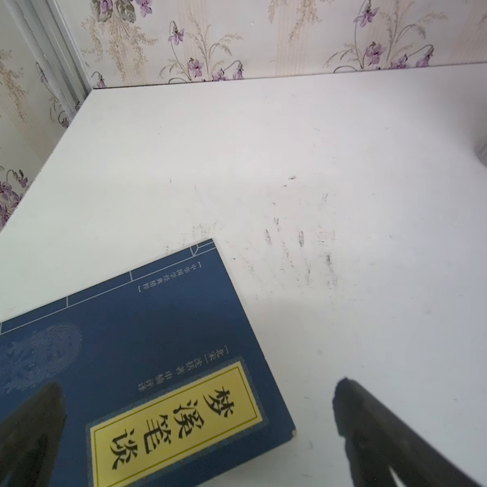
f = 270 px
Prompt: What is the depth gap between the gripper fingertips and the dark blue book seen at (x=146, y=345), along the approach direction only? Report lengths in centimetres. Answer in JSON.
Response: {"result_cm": 6.6}

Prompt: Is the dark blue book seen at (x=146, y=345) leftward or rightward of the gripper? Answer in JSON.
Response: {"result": "left"}

